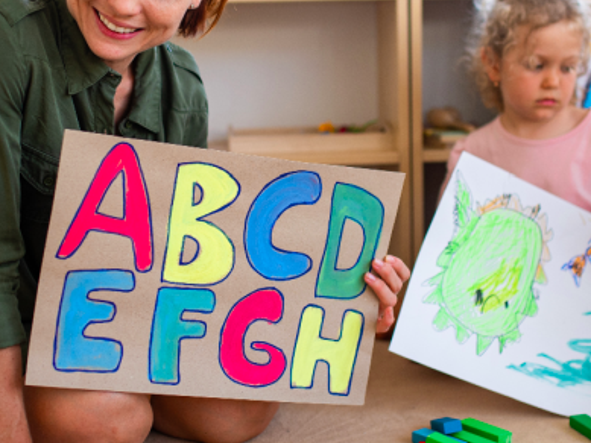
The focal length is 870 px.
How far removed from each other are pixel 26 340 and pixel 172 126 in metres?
0.37

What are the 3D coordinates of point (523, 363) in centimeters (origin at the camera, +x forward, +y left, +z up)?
(133, -35, -22)

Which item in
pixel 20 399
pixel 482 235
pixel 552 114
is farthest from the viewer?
pixel 552 114

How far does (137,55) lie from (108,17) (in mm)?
168

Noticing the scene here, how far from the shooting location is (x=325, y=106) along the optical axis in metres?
2.25

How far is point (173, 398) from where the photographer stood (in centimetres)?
123

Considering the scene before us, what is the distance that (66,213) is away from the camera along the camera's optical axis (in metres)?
1.04

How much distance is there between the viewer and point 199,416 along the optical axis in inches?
47.9

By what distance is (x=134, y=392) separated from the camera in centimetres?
111

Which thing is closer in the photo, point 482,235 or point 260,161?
point 260,161

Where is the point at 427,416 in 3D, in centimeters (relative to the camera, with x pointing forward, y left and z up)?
(136, -20, -30)

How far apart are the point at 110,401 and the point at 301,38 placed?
1.32 meters

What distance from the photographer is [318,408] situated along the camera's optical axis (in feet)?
4.53

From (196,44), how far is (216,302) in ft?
4.03

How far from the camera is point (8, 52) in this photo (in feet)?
3.41

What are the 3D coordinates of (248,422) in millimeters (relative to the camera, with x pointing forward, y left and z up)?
(1238, 66, -282)

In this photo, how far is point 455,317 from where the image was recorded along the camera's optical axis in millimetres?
1310

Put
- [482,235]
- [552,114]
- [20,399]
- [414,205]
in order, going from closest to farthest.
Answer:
[20,399], [482,235], [552,114], [414,205]

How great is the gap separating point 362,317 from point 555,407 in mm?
371

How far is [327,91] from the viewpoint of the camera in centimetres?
224

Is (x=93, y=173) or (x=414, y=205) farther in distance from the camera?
(x=414, y=205)

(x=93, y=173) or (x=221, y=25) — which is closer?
(x=93, y=173)

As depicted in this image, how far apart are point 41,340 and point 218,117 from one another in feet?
4.21
